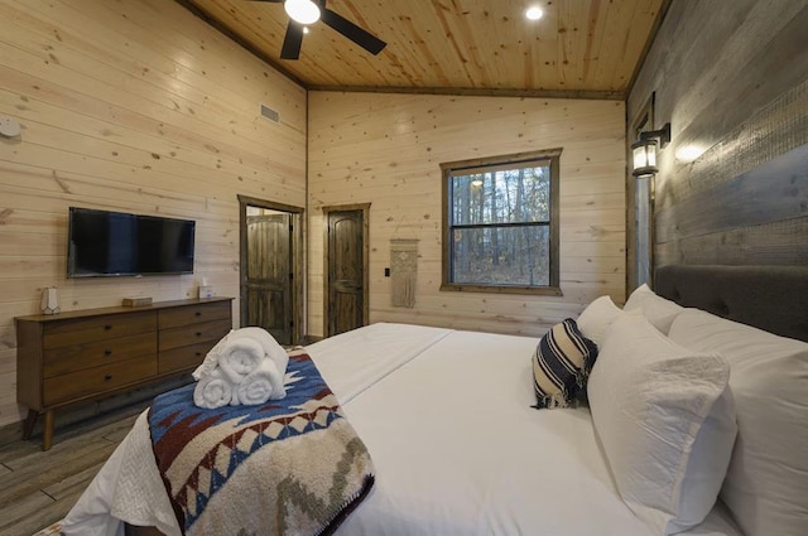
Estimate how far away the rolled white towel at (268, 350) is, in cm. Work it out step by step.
Edges: (230, 331), (286, 370)
Physical span ≈ 28.7 cm
Span in pixels = √((286 - 230)² + (370 - 331)²) = 68 px
Focal length ≈ 360 px
Distance = focal length · physical span / span in pixels = 360 · 28.7 / 68 = 151.9 cm
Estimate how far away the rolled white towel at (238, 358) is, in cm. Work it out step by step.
Edges: (222, 372), (257, 342)
Physical span ≈ 17.1 cm
Span in pixels = √((257 - 222)² + (372 - 342)²) = 46 px
Distance = focal length · physical span / span in pixels = 360 · 17.1 / 46 = 133.8 cm
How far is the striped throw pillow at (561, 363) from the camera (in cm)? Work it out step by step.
Edges: (565, 318), (564, 407)
Physical span ≈ 35.6 cm
Span in pixels = √((565 - 564)² + (407 - 318)²) = 89 px
Distance = focal length · physical span / span in pixels = 360 · 35.6 / 89 = 144.0 cm
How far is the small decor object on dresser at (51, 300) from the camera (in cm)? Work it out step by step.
Edges: (49, 287), (49, 314)
Physical span ≈ 19.9 cm
Span in pixels = 314 - 287 = 27 px
Distance = focal length · physical span / span in pixels = 360 · 19.9 / 27 = 265.3 cm
